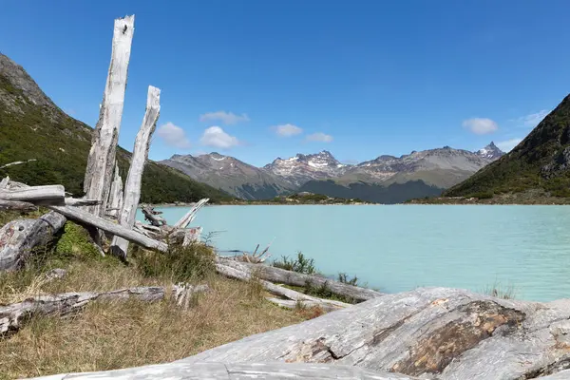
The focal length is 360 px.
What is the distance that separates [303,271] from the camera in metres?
14.9

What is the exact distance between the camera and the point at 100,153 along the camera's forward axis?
493 inches

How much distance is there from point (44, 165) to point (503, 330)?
61.3m

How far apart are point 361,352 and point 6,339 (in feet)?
14.0

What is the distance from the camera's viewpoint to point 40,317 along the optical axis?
4738 millimetres

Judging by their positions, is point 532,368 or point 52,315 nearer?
point 532,368

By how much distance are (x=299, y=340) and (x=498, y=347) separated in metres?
1.96

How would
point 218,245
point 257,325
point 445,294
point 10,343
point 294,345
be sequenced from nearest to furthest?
point 294,345
point 445,294
point 10,343
point 257,325
point 218,245

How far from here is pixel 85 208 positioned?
474 inches

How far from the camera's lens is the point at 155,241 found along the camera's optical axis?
10.4 metres

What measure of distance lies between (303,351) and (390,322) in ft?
2.98

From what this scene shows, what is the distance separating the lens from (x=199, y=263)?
9.78 m

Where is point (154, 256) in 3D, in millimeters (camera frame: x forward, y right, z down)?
(9672, -3503, 1771)

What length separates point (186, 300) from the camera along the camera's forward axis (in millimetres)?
6957

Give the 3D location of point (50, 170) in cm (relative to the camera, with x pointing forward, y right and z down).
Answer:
(5094, -3307, -275)

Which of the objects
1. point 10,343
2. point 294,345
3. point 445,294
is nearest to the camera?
point 294,345

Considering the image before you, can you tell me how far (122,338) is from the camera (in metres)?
5.17

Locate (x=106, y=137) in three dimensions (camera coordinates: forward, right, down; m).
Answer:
(12.71, -6.28, -1.86)

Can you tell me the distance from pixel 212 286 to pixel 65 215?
4445 mm

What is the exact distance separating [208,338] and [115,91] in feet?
34.1

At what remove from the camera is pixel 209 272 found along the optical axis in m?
9.82

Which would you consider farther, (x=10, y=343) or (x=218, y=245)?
(x=218, y=245)

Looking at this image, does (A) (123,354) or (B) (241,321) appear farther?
(B) (241,321)
